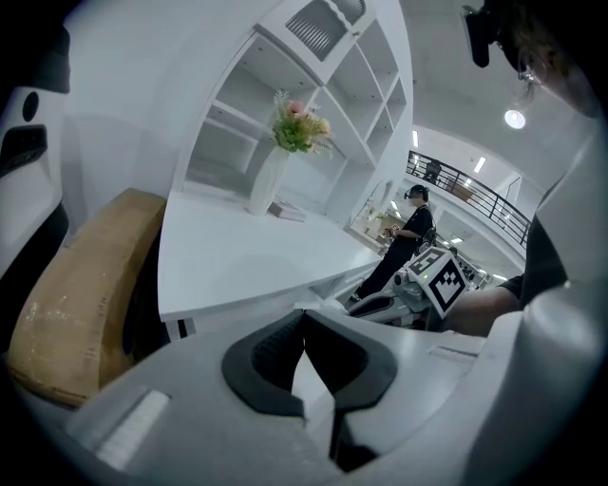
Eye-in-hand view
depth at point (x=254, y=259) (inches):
9.3
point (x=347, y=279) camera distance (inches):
18.5
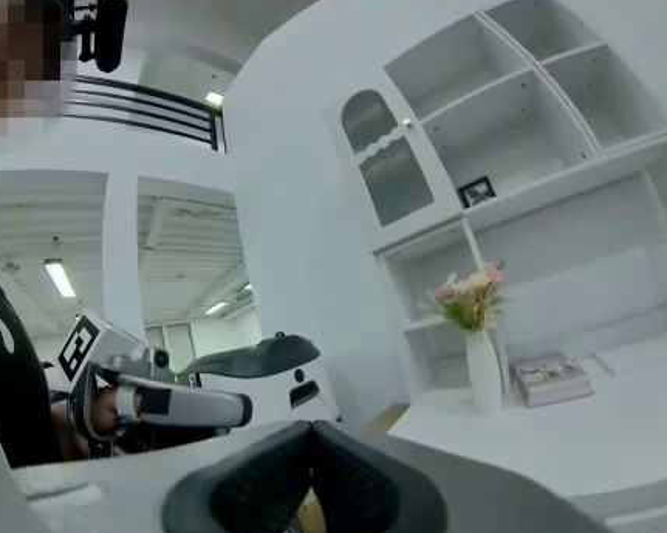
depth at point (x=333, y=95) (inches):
51.2
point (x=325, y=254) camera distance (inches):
50.7
